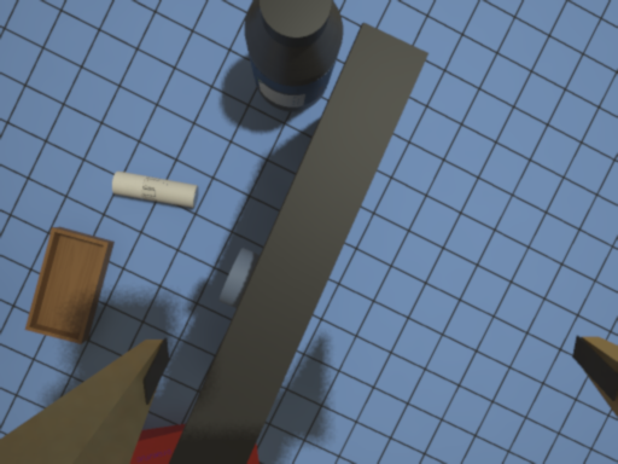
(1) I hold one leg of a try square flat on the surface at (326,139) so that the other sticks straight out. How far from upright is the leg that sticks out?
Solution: 0 deg
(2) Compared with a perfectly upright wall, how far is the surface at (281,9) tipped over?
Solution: 90 deg
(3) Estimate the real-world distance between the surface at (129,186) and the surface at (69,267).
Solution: 3 inches
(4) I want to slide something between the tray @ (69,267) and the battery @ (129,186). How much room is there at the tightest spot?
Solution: 1 inch
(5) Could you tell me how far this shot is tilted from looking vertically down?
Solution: 4 deg
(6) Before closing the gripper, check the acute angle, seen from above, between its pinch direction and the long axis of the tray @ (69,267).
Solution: 74 deg
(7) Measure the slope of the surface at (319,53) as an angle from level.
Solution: 63 deg
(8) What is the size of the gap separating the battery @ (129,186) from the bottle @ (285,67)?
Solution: 3 inches
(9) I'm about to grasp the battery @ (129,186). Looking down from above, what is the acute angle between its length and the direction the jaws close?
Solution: 10 deg
